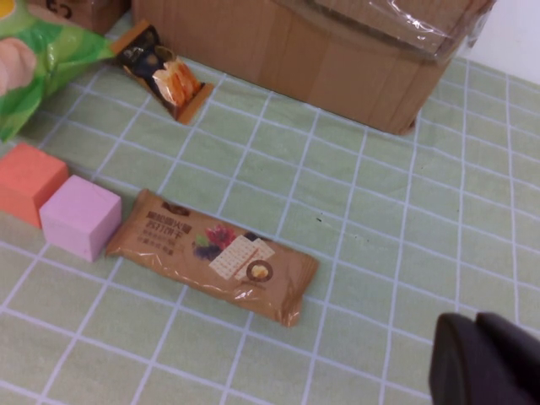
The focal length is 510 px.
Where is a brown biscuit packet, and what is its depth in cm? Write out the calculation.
Location: (207, 253)
Edges: (126, 222), (303, 292)
Size in the image = √((303 - 126)² + (292 - 222)²) = 190 px
Real size ≈ 13.0 cm
Depth = focal length × real size / size in the image = 510 × 13.0 / 190 = 34.9 cm
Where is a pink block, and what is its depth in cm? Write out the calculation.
Location: (81, 217)
Edges: (48, 201), (112, 233)
Size in the image = √((112 - 48)² + (233 - 201)²) = 72 px
Real size ≈ 4.5 cm
Depth = focal length × real size / size in the image = 510 × 4.5 / 72 = 31.9 cm
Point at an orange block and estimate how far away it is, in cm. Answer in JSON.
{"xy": [32, 175], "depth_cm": 33.3}
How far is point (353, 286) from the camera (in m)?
0.376
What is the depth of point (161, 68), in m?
0.443
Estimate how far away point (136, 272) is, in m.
0.346
